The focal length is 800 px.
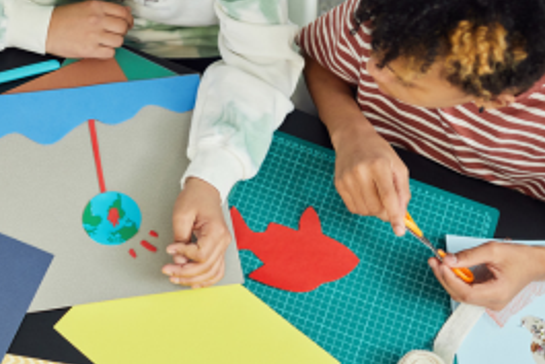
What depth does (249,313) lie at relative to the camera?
0.88 meters

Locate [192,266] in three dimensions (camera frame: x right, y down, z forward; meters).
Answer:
(-0.09, 0.09, 0.86)

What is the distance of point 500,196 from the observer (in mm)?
1004

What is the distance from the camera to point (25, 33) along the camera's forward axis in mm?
953

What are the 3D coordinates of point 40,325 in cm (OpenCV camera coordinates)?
(-24, 15, 83)

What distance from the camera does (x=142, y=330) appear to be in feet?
2.78

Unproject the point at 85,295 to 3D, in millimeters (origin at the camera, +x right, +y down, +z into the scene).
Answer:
(-200, 122, 848)

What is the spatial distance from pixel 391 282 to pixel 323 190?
0.43 ft

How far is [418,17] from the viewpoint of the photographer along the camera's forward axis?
33.1 inches

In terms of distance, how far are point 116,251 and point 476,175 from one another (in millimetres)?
458

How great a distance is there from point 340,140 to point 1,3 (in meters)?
0.45

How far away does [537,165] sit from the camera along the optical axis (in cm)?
109

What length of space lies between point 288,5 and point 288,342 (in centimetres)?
53

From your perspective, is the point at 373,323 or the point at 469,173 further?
the point at 469,173

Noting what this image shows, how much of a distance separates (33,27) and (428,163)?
510 millimetres

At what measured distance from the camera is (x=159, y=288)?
0.87 m

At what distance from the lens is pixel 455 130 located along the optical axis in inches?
42.7

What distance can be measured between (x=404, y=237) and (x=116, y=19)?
0.44 meters

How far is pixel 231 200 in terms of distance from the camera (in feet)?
3.13

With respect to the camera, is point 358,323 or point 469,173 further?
point 469,173
